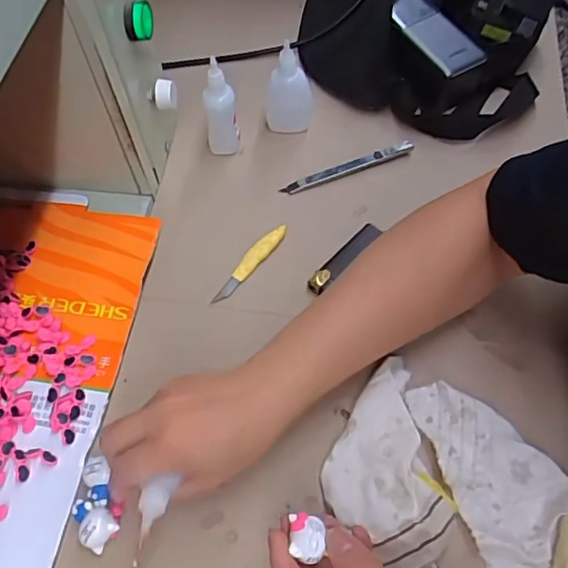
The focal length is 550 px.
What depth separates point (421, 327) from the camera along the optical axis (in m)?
0.398

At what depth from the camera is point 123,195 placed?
508 mm

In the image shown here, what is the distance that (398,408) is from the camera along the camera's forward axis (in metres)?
0.399

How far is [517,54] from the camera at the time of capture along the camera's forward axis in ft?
1.905

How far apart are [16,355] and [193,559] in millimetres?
204

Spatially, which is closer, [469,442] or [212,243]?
[469,442]

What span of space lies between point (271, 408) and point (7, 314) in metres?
0.239

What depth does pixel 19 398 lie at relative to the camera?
403mm

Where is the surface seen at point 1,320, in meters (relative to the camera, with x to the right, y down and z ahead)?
(-0.226, 0.029, 0.435)

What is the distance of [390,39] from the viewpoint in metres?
0.570

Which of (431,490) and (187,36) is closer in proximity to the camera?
(431,490)

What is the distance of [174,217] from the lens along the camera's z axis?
50.7 cm

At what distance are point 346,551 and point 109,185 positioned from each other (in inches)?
14.40

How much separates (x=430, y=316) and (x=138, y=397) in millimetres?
227

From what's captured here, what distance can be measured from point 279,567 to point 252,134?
0.401 meters

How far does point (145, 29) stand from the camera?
1.418ft

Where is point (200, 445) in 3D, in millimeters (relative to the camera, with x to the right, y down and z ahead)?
(-50, 97, 327)

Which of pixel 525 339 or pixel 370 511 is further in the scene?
pixel 525 339

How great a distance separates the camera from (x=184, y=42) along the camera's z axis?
0.741 meters

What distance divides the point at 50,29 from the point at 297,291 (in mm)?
256

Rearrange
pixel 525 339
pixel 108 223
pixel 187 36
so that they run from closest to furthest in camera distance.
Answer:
pixel 525 339
pixel 108 223
pixel 187 36

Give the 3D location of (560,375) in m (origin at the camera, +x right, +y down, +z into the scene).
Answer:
(0.210, 0.070, 0.427)

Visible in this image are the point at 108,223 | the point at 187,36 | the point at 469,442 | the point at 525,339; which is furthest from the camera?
the point at 187,36
